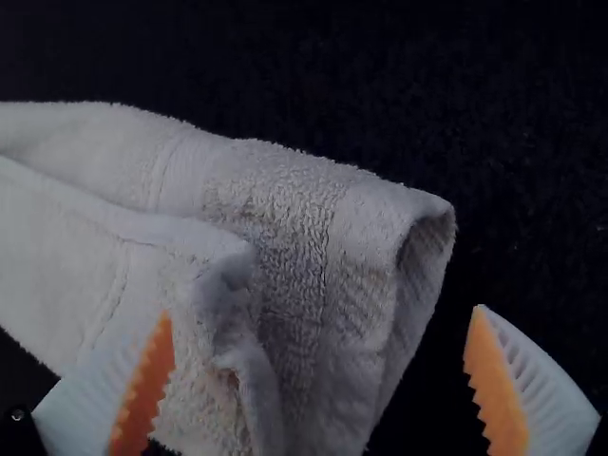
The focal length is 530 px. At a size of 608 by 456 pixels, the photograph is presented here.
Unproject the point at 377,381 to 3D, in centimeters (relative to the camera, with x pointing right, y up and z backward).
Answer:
(1.6, -3.4, -12.1)

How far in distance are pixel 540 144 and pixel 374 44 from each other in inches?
2.71

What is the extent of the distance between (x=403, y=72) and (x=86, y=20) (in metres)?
0.20

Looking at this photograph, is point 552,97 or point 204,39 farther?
point 204,39

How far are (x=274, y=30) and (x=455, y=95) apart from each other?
3.13 inches

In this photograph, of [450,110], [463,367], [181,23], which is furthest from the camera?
[181,23]

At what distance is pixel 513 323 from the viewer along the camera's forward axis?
0.13 m

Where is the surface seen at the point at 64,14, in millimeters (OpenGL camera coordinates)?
(-160, 145, -274)

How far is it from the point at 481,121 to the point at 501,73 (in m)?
0.02

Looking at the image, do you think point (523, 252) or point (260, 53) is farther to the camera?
point (260, 53)

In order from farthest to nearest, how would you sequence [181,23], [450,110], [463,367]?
[181,23] → [450,110] → [463,367]

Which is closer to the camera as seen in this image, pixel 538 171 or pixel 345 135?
pixel 538 171

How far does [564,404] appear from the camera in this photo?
3.44 inches

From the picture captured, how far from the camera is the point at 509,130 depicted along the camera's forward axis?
0.15m

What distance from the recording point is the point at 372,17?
177mm

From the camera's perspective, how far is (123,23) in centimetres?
23.8

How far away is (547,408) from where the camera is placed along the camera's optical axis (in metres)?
0.09

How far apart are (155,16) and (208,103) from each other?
0.08 metres

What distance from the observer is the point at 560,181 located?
0.446 feet

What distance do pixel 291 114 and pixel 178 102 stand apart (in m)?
0.05

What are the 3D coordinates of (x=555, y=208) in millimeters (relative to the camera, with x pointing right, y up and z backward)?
(70, 8, -135)

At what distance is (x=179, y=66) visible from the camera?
208mm

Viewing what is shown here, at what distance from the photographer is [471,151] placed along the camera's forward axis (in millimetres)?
150
